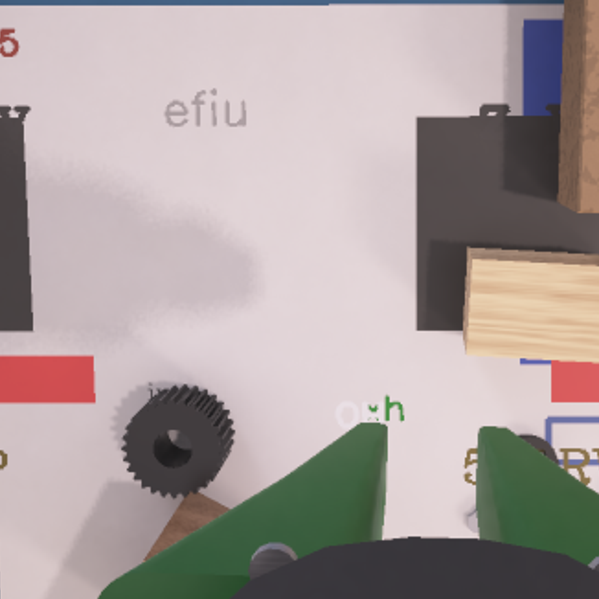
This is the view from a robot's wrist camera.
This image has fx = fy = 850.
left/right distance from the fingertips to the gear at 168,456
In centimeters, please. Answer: left 8.8 centimeters
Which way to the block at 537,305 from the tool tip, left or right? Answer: right
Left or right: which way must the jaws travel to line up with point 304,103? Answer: left
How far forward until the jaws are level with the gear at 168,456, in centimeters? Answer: 12.0 centimeters
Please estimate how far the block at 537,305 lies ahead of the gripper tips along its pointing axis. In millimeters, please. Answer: 106 millimeters
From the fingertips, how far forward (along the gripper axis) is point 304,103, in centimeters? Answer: 13.3 centimeters
